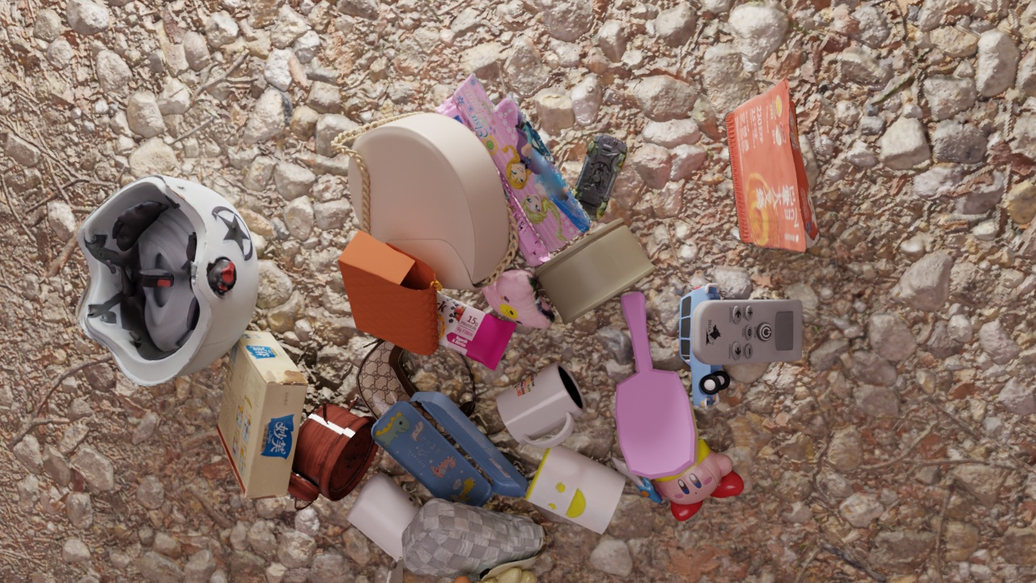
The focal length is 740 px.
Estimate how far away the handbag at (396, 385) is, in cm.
99.2
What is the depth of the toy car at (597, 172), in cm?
91.7
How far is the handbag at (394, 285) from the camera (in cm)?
88.6
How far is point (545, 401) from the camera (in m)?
0.896
